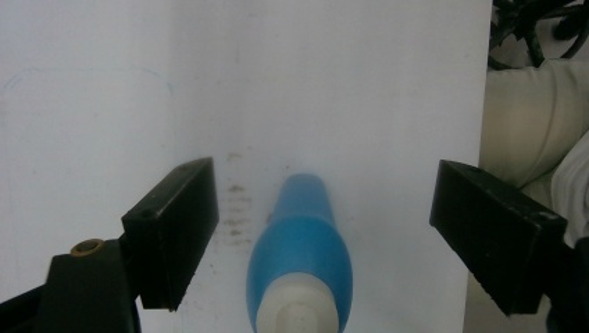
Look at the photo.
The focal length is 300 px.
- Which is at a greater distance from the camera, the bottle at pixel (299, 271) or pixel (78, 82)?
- Pixel (78, 82) sits farther back.
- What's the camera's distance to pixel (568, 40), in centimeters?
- Close to 87.1 centimeters.
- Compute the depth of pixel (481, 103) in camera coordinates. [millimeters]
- Roughly 283 millimeters from the viewpoint.
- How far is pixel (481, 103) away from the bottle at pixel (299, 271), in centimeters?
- Just about 25.7 centimeters.
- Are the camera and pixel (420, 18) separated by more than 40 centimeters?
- no
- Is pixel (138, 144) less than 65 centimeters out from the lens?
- yes
